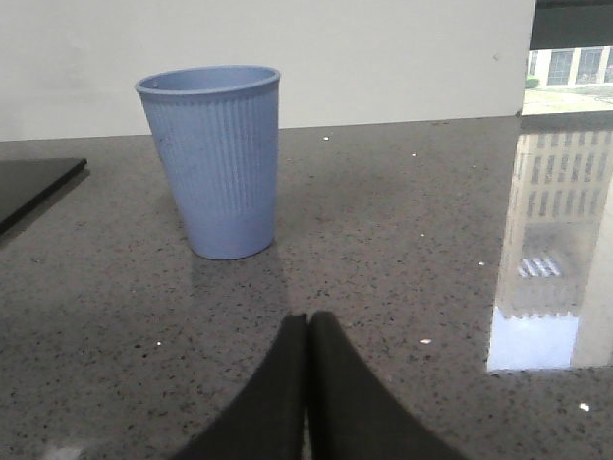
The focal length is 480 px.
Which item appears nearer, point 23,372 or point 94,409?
point 94,409

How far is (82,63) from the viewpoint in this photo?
1.761ft

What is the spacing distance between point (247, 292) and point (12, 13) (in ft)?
1.498

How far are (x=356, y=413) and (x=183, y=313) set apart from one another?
20.0 cm

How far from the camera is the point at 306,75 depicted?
0.535 m

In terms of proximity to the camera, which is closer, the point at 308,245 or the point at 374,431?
the point at 374,431

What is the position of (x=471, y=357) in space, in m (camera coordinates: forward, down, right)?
(0.215, 0.056, 0.073)

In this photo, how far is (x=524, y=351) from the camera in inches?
8.54

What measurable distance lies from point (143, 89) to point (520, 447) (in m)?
0.235

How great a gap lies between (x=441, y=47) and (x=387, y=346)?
400 millimetres

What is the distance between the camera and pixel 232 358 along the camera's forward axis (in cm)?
22.3

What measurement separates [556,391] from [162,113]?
8.79 inches

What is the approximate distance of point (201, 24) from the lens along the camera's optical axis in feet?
1.711

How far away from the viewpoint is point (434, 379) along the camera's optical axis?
205 millimetres

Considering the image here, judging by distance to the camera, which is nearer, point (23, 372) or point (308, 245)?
point (23, 372)

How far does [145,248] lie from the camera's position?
0.323 m

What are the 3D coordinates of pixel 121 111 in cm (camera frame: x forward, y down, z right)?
(56.0, -13.7, -21.4)

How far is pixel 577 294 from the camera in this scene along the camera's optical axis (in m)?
0.251

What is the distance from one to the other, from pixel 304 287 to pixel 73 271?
0.480 feet

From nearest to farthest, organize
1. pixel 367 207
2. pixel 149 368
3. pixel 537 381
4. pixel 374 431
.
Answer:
pixel 374 431 < pixel 537 381 < pixel 149 368 < pixel 367 207

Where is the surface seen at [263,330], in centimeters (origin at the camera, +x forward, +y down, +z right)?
(23.9, 5.0, -2.1)

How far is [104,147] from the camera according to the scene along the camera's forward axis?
20.83 inches

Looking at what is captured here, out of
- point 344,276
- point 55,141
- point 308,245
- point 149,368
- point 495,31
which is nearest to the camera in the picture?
point 149,368
